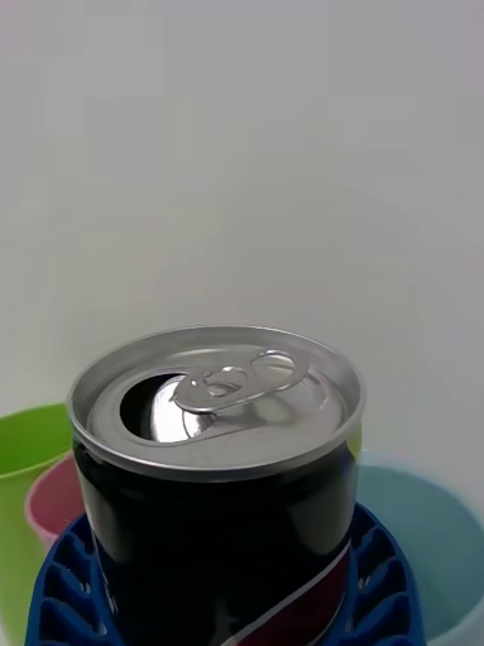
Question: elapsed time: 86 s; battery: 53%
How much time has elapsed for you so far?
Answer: 86 seconds have elapsed.

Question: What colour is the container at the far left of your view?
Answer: Lime green.

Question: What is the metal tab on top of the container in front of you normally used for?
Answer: It is normally used to pull or lever the container open.

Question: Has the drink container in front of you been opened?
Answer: Yes, its mouth hole is open.

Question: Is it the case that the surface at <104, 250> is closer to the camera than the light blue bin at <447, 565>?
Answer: nope

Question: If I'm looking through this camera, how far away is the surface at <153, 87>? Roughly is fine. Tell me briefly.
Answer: The camera sees the surface at <153, 87> at a depth of 38 cm.

